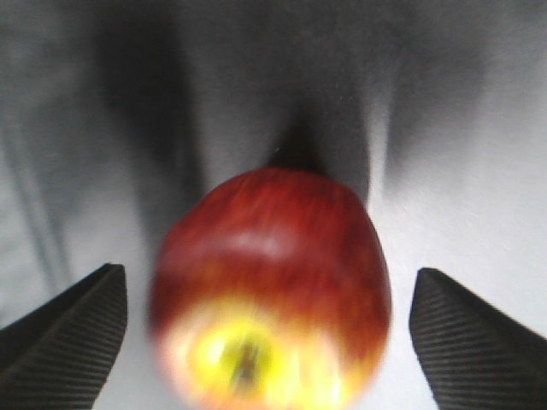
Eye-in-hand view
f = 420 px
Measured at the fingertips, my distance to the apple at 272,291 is 0.022 m.
